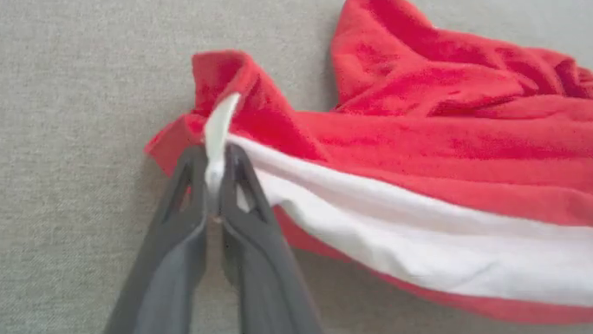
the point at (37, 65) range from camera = 7.5 inches.
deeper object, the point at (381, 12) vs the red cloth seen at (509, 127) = The point at (381, 12).
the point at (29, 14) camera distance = 8.1 inches.
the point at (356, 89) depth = 9.5 inches.
